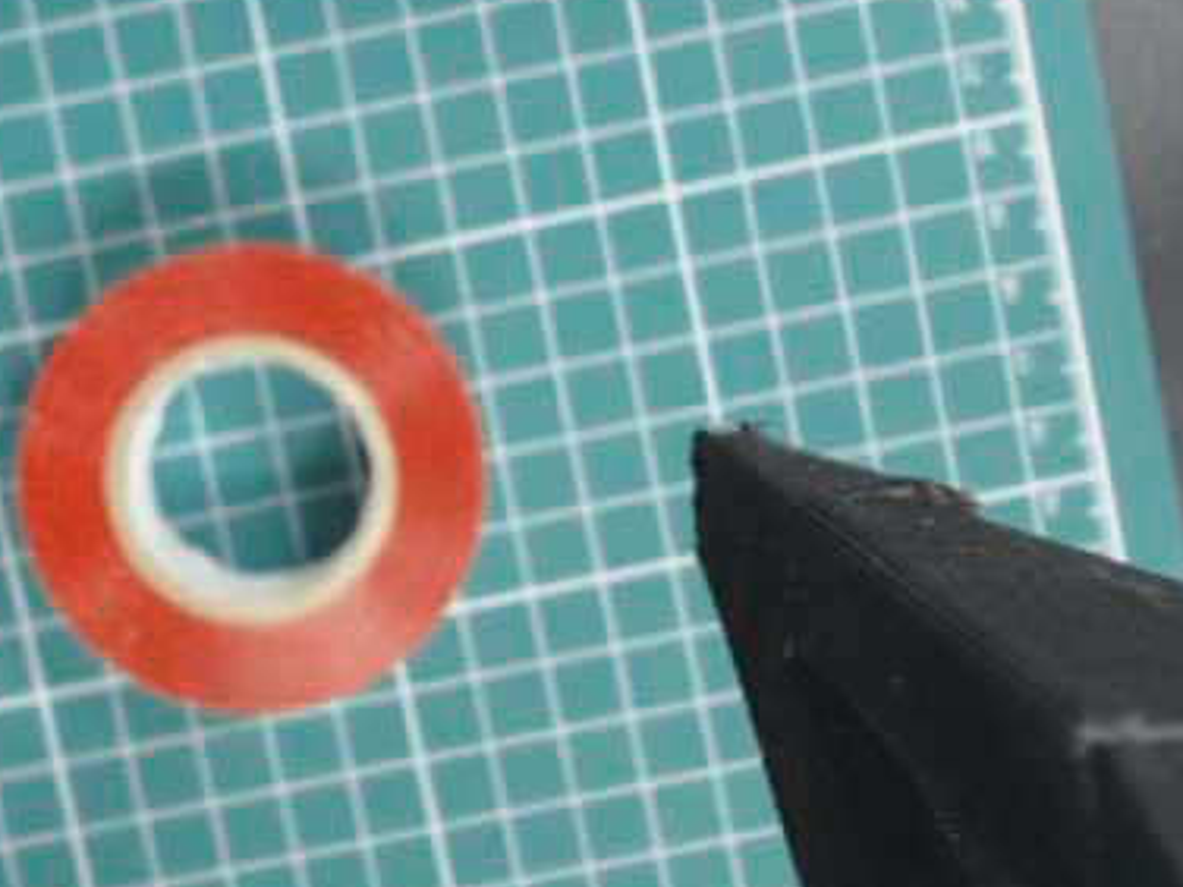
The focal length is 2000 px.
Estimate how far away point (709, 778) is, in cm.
27.8
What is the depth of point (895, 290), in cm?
27.1
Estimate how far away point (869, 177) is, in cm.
27.0
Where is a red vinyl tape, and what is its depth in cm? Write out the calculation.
Location: (206, 633)
Endpoints: (251, 246), (251, 709)
Size in pixels = 709 - 246 = 463 px
Real size ≈ 6.2 cm
Distance = focal length · real size / size in pixels = 2000 · 6.2 / 463 = 26.8 cm
